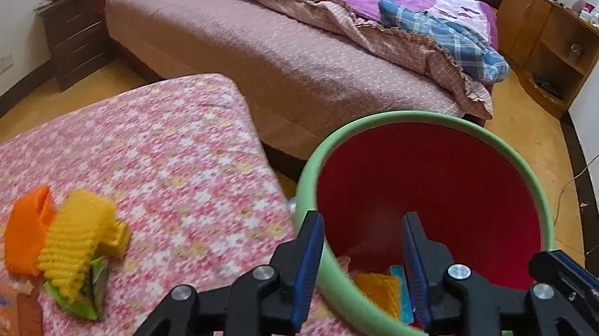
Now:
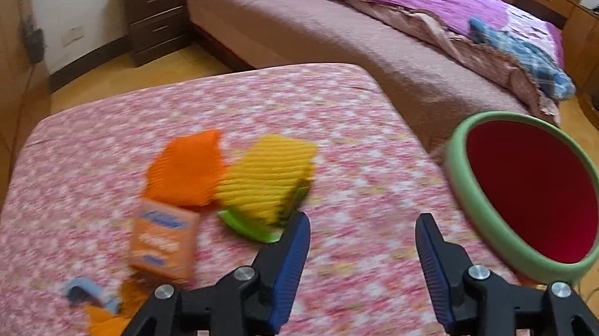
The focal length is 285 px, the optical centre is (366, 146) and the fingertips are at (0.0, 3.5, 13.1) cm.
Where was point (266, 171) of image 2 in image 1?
[68, 239]
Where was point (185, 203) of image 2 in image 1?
[25, 271]
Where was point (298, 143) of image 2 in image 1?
[97, 201]
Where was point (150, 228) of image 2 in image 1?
out of view
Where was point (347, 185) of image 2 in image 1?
[164, 244]
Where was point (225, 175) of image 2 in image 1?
[45, 242]
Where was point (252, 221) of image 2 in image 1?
[63, 298]
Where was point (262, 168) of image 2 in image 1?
[66, 235]
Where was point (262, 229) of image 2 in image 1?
[76, 305]
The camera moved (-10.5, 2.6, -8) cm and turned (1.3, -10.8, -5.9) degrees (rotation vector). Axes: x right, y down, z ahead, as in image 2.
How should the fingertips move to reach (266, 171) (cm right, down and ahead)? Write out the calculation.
Match in image 1: (68, 239)
Lens distortion: too large to triangulate
Depth ~ 21.4 cm
Right of the camera ~ -7.9 cm
Down from the camera ~ 2.0 cm
Offset = (right, down, depth) - fingertips = (-7.9, 2.0, 21.4) - (0.0, 3.5, 13.1) = (-7.9, -1.5, 8.3) cm
Would closing now pinch that exact spot? no
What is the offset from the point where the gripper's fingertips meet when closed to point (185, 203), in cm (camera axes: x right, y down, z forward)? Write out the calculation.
Match in image 1: (25, 271)
Lens distortion: too large to triangulate
Depth ~ 19.7 cm
Right of the camera ~ -14.9 cm
Down from the camera ~ 4.7 cm
Offset = (right, down, depth) - fingertips = (-14.9, 4.7, 19.7) - (0.0, 3.5, 13.1) = (-14.9, 1.2, 6.6) cm
Would closing now pinch that exact spot? no
